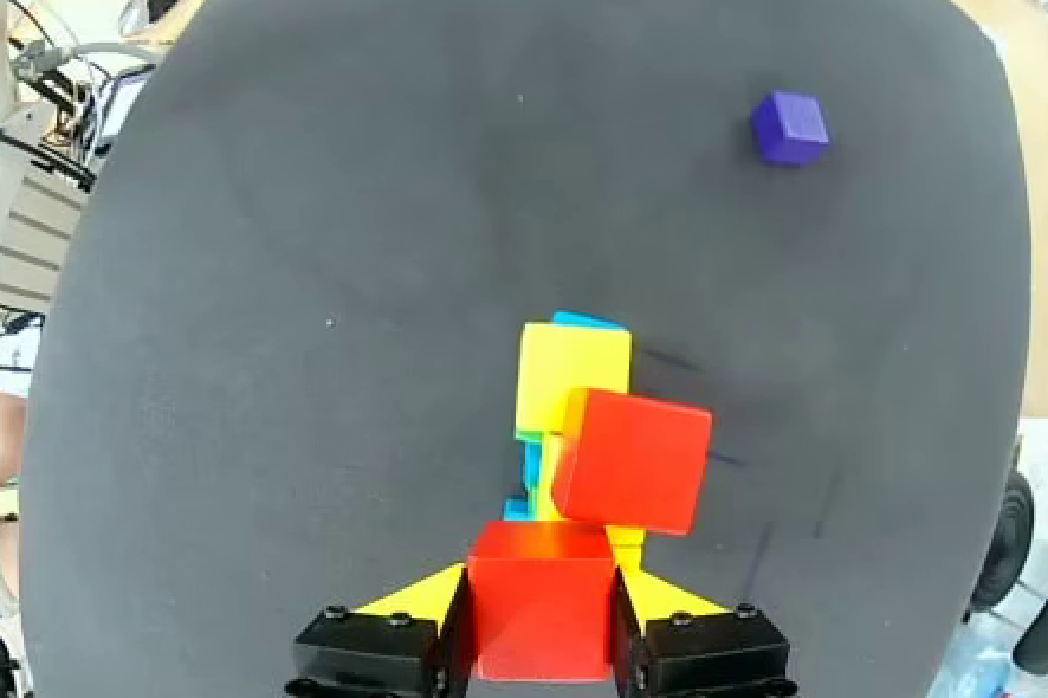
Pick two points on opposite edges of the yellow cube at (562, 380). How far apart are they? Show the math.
True span ≈ 3.1 cm
Opposite edges: (518, 376), (628, 386)
Span in the image = √((628 − 518)² + (386 − 376)²) = 110 px
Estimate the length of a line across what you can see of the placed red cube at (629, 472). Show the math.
True span ≈ 2.9 cm
Opposite edges: (620, 524), (642, 398)
Span in the image = √((642 − 620)² + (524 − 398)²) = 128 px
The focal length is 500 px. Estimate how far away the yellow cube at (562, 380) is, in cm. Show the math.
Depth = focal length × true span ÷ span in the image = 500 × 3.1 ÷ 110 = 14.1 cm
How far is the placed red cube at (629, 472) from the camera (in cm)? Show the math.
Depth = focal length × true span ÷ span in the image = 500 × 2.9 ÷ 128 = 11.3 cm
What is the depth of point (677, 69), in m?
0.236
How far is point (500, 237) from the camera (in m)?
0.224
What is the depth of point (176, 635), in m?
0.202
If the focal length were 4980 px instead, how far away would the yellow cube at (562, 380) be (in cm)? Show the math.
Depth = focal length × true span ÷ span in the image = 4980 × 3.1 ÷ 110 = 140.3 cm
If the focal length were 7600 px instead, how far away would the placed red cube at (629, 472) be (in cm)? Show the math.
Depth = focal length × true span ÷ span in the image = 7600 × 2.9 ÷ 128 = 172.2 cm
